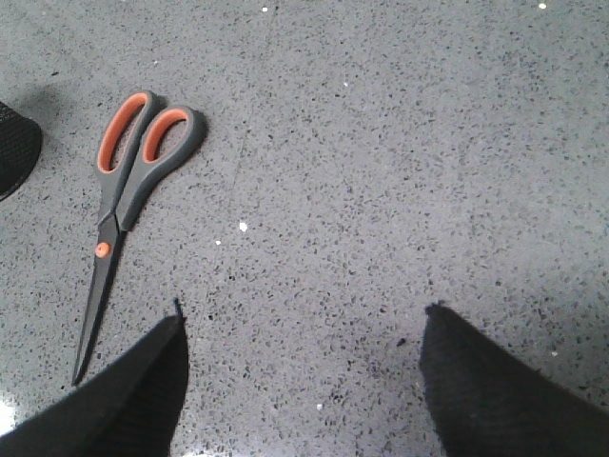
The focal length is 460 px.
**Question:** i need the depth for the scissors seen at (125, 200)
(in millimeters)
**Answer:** approx. 305 millimeters

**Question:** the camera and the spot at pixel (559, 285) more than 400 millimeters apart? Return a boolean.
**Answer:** false

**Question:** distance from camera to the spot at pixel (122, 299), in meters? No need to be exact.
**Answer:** approx. 0.29 meters

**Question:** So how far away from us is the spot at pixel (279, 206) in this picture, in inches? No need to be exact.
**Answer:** approx. 11 inches

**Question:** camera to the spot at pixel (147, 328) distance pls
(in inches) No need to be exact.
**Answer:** approx. 11 inches

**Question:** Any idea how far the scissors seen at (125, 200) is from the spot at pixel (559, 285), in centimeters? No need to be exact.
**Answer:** approx. 25 centimeters

